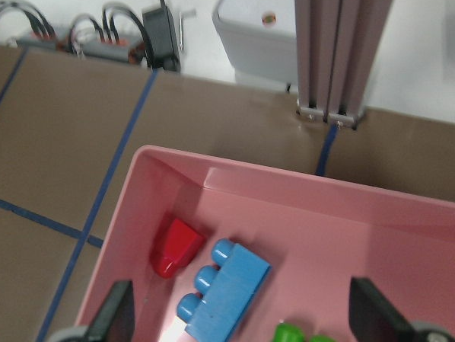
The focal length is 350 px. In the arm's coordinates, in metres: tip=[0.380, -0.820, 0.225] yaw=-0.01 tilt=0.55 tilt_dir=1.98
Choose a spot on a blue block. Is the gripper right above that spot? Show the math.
Blue block: at (229, 288)
Going straight down, the gripper lands at: (280, 298)
Gap right in the picture ≈ -0.044 m
Gap up in the picture ≈ 0.010 m
Picture right, in the arm's axes = (cos(yaw), sin(yaw)) = (cos(-0.01), sin(-0.01)) = (1.000, -0.010)
Picture up, in the arm's axes = (-sin(yaw), cos(yaw)) = (0.010, 1.000)
Move = gap right * picture right + gap up * picture up = -0.044 * (1.000, -0.010) + 0.010 * (0.010, 1.000) = (-0.044, 0.010) m
New position = tip + move = (0.380, -0.820) + (-0.044, 0.010) = (0.336, -0.810) m
Length of the move = sqrt((-0.044)^2 + 0.010^2) = 0.045 m
Lined up (within 0.02 m)? 0.045 >= 0.02, so no
